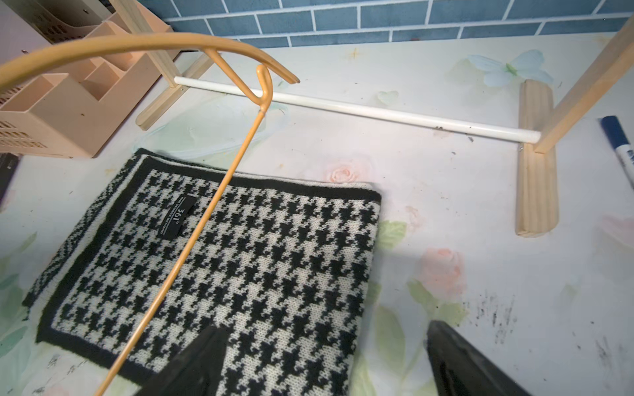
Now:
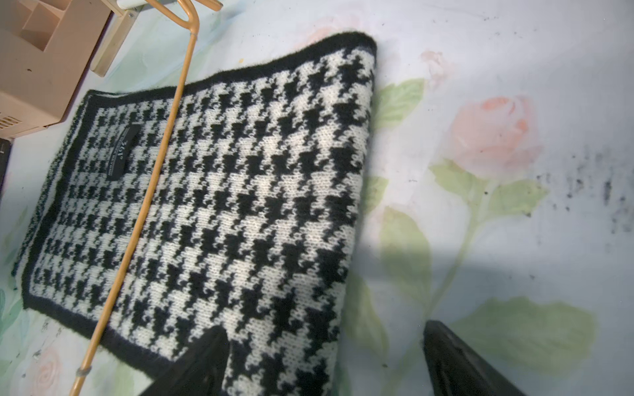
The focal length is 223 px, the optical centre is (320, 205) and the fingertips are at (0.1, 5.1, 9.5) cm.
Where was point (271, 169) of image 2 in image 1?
[309, 265]
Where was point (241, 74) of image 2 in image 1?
[289, 187]
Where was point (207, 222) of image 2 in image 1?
[256, 295]
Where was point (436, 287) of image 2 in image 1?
[407, 364]
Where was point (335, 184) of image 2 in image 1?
[353, 287]
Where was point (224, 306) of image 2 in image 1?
[267, 363]
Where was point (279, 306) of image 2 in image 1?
[311, 367]
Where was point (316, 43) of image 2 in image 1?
[346, 188]
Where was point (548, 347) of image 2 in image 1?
out of view
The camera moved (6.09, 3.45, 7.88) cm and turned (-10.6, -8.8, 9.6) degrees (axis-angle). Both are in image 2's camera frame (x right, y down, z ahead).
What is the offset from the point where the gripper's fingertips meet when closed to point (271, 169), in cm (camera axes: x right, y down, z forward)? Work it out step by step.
Same point in image 1: (309, 265)
Lens distortion: small
Corrected for the turn = (309, 265) rotated by (10.6, 8.8, -9.6) degrees = (350, 221)
Disparity in x = 350 - 271 = 79 px
Pixels from centre = 350 - 320 = 30 px
Depth = (focal length · move right - pixels from centre · move ahead) / disparity = (223 · 6.09 - 30 · 7.88) / 79 = (1358.07 - 236.4) / 79 = 1121.67 / 79 = 14.2 cm
Right of the camera = (x - centre x) · depth / focal length = (271 - 320) · 14.2 / 223 = -3.1 cm
Down from the camera = (y - centre y) · depth / focal length = (169 - 205) · 14.2 / 223 = -2.3 cm
Offset = (right, down, depth) - fingertips = (-3.1, -2.3, 14.2) - (0.1, 5.1, 9.5) = (-3.2, -7.4, 4.7) cm
Between the fingers? no
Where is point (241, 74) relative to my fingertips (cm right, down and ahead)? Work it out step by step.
Same point in image 1: (289, 187)
Lens distortion: small
Corrected for the turn = (289, 187) rotated by (10.6, 8.8, -9.6) degrees = (317, 148)
Disparity in x = 317 - 241 = 76 px
Pixels from centre = 317 - 320 = -3 px
Depth = (focal length · move right - pixels from centre · move ahead) / disparity = (223 · 6.09 - (-3) · 7.88) / 76 = (1358.07 - (-23.64)) / 76 = 1381.71 / 76 = 18.2 cm
Right of the camera ≈ -6.4 cm
Down from the camera ≈ -10.0 cm
Offset = (right, down, depth) - fingertips = (-6.4, -10.0, 18.2) - (0.1, 5.1, 9.5) = (-6.5, -15.1, 8.7) cm
Between the fingers? no
